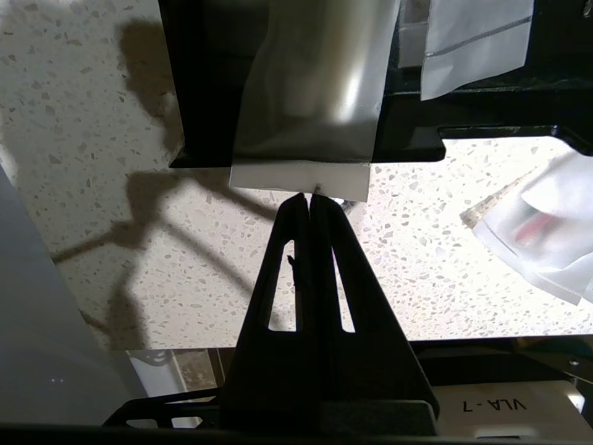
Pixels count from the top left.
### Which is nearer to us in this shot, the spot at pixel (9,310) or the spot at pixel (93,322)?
The spot at pixel (93,322)

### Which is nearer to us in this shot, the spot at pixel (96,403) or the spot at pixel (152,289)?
The spot at pixel (152,289)

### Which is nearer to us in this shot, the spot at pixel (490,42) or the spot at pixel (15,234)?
The spot at pixel (490,42)

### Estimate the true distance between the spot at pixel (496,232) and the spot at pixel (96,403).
143.8 centimeters

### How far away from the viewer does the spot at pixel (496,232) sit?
20.6 centimeters

